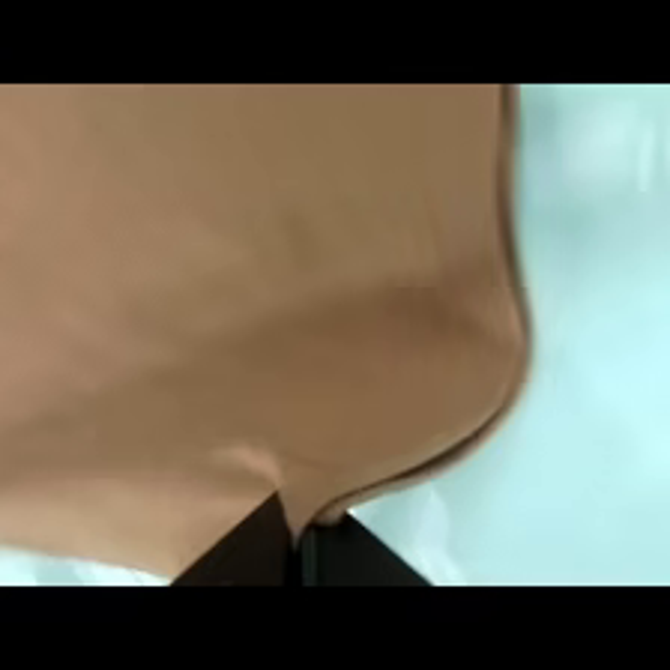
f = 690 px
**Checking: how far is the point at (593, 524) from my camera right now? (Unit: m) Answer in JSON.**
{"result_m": 0.215}

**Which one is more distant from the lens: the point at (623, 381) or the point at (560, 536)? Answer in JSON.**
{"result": "point at (560, 536)"}

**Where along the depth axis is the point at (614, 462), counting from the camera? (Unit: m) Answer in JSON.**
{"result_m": 0.202}

